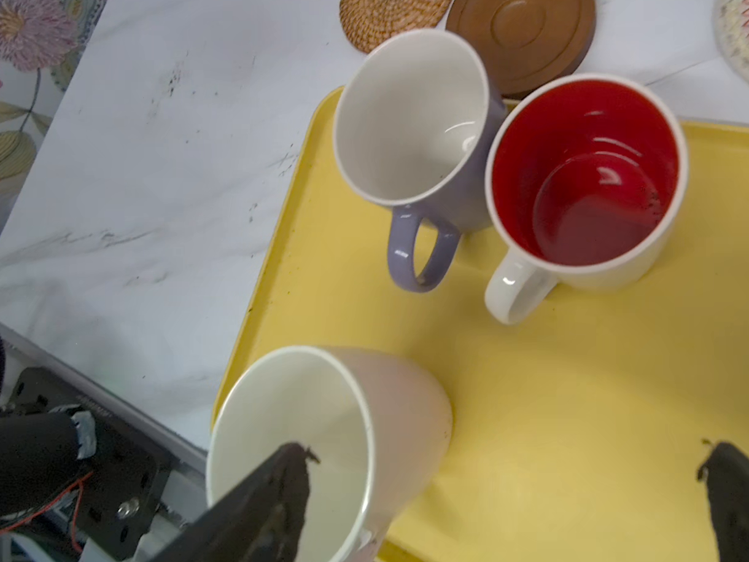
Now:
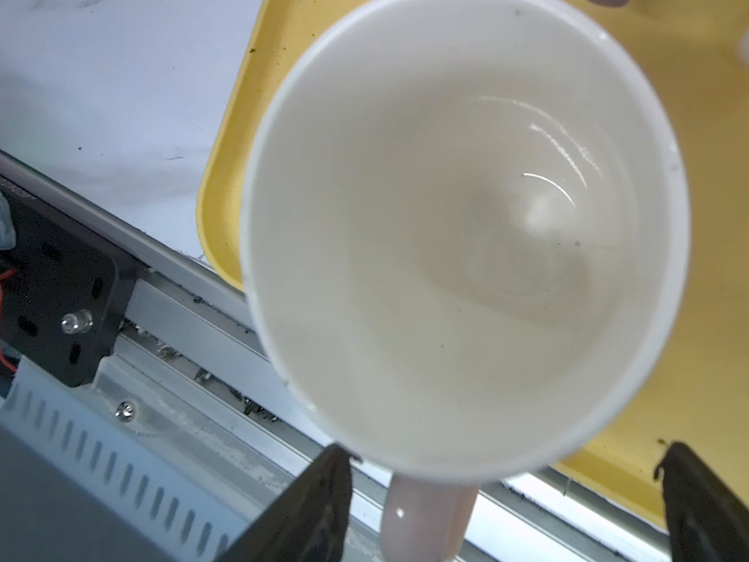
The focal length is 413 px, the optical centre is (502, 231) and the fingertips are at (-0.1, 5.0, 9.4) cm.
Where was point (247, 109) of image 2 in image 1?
[245, 348]
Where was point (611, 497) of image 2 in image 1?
out of view
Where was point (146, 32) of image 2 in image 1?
[191, 296]
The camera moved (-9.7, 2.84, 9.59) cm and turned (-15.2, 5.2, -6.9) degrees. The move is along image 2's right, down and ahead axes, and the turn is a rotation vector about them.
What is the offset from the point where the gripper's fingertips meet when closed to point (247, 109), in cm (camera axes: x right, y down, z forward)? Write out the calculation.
Same point in image 1: (245, 348)
Lens distortion: small, but non-square pixels can throw off triangulation
Estimated depth ≈ 19.4 cm
Right of the camera ≈ -11.9 cm
Down from the camera ≈ -5.4 cm
From the fingertips = (right, down, depth) - fingertips = (-11.9, -5.4, 19.4) - (-0.1, 5.0, 9.4) = (-11.8, -10.4, 10.0) cm
Would the fingertips close on that exact spot? no
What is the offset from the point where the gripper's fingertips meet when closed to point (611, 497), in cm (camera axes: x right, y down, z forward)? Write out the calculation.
Same point in image 1: out of view, so can't triangulate
Estimated depth ≈ 15.7 cm
Right of the camera ≈ 4.2 cm
Down from the camera ≈ 9.5 cm
From the fingertips = (right, down, depth) - fingertips = (4.2, 9.5, 15.7) - (-0.1, 5.0, 9.4) = (4.3, 4.5, 6.3) cm
Would the fingertips close on that exact spot? no
